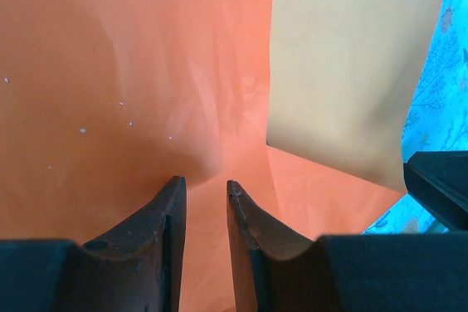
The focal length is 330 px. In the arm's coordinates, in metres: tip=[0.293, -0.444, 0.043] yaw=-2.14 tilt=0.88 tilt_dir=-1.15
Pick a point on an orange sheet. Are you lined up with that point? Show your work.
Orange sheet: pixel (104, 69)
Spot straight below the gripper: (179, 173)
Gap right in the picture ≈ -0.036 m
Gap up in the picture ≈ 0.051 m
Picture right, in the arm's axes = (cos(yaw), sin(yaw)) = (cos(-2.14), sin(-2.14)) = (-0.539, -0.842)
Picture up, in the arm's axes = (-sin(yaw), cos(yaw)) = (0.842, -0.539)
Move = gap right * picture right + gap up * picture up = -0.036 * (-0.539, -0.842) + 0.051 * (0.842, -0.539) = (0.062, 0.003) m
Target = tip + move = (0.293, -0.444) + (0.062, 0.003) = (0.355, -0.441) m
Distance to move = sqrt(0.062^2 + 0.003^2) = 0.062 m
Lined up (within 0.02 m)? 0.062 >= 0.02, so no
